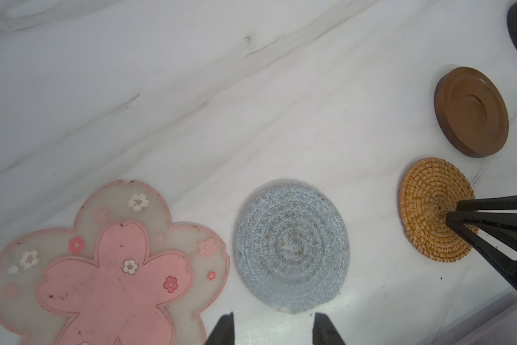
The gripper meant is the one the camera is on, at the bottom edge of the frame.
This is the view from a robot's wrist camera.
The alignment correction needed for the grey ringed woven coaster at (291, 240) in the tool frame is 1.4 cm to the right and 4.7 cm down.
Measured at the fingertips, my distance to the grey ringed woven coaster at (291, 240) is 12.3 cm.
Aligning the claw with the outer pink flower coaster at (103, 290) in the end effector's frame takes 12.3 cm to the left and 5.2 cm down.
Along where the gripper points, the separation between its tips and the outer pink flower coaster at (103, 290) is 6.5 cm.
